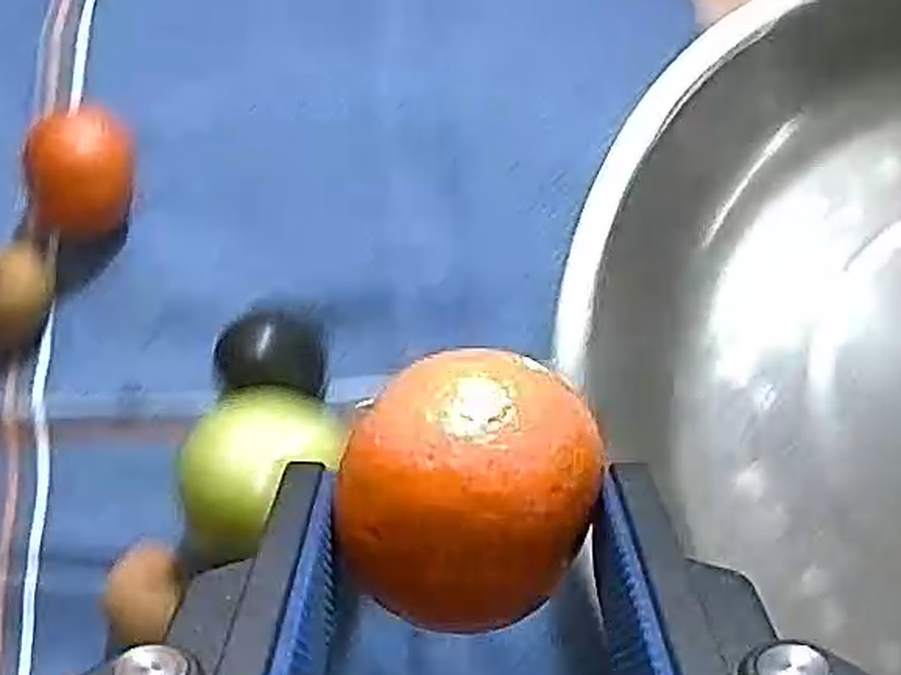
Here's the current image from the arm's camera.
1. What would you say the width of the small orange at column 465, row 493 is, in millimeters? Number only.
29
